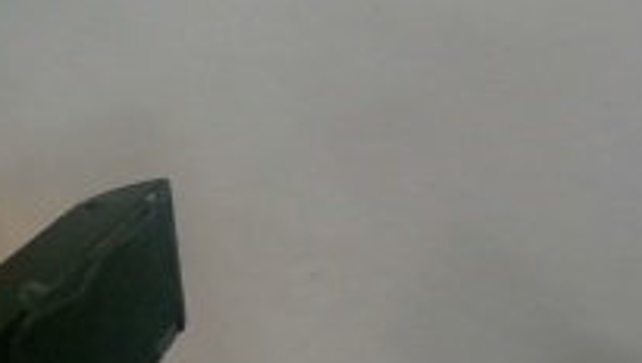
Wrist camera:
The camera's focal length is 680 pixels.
which is deeper the surface at (493, 342) or the surface at (433, 79)
Tell me briefly. Answer: Looks like the surface at (433, 79).
Could you work out the distance between the surface at (299, 348) and the surface at (493, 342)? Answer in a sentence. Answer: That's roughly 3.9cm.
The surface at (305, 345) closer than the surface at (248, 117)? Answer: Yep
Of the surface at (23, 164) and the surface at (299, 348), which is a longer way from the camera? Tell me briefly. Answer: The surface at (23, 164), by depth.
What's the as-the-crow-flies distance from the surface at (433, 79) to the surface at (248, 117)? Tell me briefly. Answer: Roughly 4.7cm.
Quick one: depth of the surface at (480, 170)? Tell me briefly. Answer: Depth: 15.2cm.
Give the 3D distance separating the surface at (305, 345) and the surface at (480, 170). Tell me briefly. Answer: roughly 5.4cm
